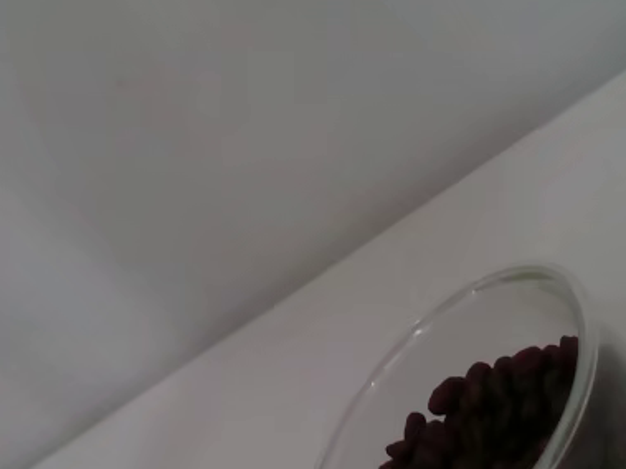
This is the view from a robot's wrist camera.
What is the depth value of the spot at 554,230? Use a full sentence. The camera is separated from the spot at 554,230 by 41.2 cm.
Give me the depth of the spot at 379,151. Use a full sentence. The depth at the spot at 379,151 is 53.0 cm.
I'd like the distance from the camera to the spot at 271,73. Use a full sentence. Relative to the camera, the spot at 271,73 sits at a depth of 50.8 cm.
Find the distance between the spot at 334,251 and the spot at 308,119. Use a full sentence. The spot at 334,251 and the spot at 308,119 sit about 9.4 cm from each other.
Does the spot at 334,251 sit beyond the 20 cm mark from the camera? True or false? true
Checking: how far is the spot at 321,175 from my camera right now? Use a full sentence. The spot at 321,175 lies at roughly 54.8 cm from the camera.
